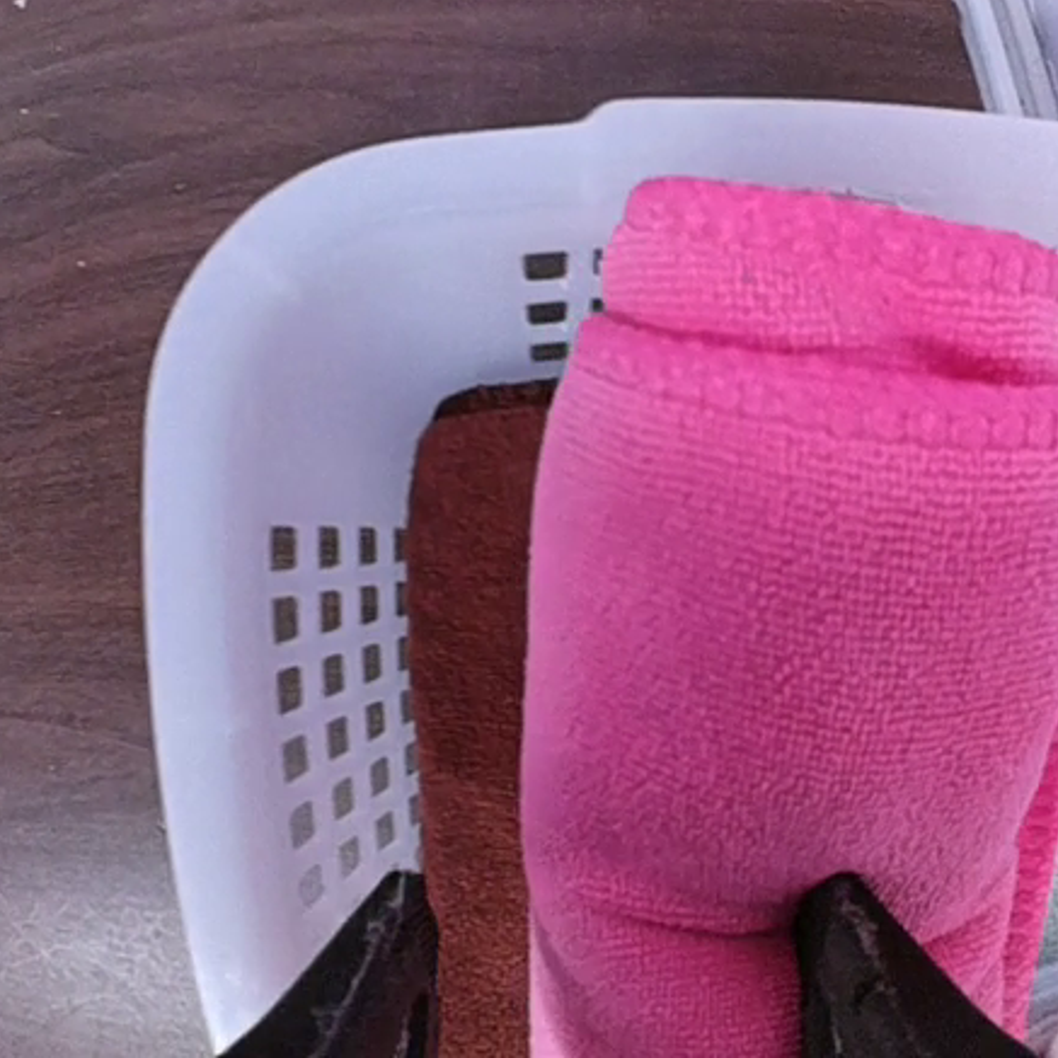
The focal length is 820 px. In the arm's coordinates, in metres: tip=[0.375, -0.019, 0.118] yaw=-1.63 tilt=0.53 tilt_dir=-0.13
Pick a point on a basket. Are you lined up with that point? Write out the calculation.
Basket: pixel (424, 269)
Going straight down, the gripper lands at: (618, 911)
Error right in the image ≈ -0.025 m
Error up in the image ≈ 0.086 m
Image right, in the arm's axes = (cos(yaw), sin(yaw)) = (cos(-1.63), sin(-1.63)) = (-0.059, -0.998)
Image up, in the arm's axes = (-sin(yaw), cos(yaw)) = (0.998, -0.059)
Move = error right × image right + error up × image up = -0.025 × (-0.059, -0.998) + 0.086 × (0.998, -0.059) = (0.087, 0.020) m
New position = tip + move = (0.375, -0.019) + (0.087, 0.020) = (0.462, 0.001) m
Distance to move = √(0.087² + 0.020²) = 0.089 m
Lined up (within 0.02 m)? 0.089 ≥ 0.02, so no
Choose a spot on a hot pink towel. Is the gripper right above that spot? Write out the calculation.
Hot pink towel: pixel (821, 487)
Going straight down, the gripper lands at: (618, 911)
Error right in the image ≈ 0.019 m
Error up in the image ≈ 0.050 m
Image right, in the arm's axes = (cos(yaw), sin(yaw)) = (cos(-1.63), sin(-1.63)) = (-0.059, -0.998)
Image up, in the arm's axes = (-sin(yaw), cos(yaw)) = (0.998, -0.059)
Move = error right × image right + error up × image up = 0.019 × (-0.059, -0.998) + 0.050 × (0.998, -0.059) = (0.049, -0.022) m
New position = tip + move = (0.375, -0.019) + (0.049, -0.022) = (0.424, -0.041) m
Distance to move = √(0.049² + (-0.022)²) = 0.054 m
Lined up (within 0.02 m)? 0.054 ≥ 0.02, so no
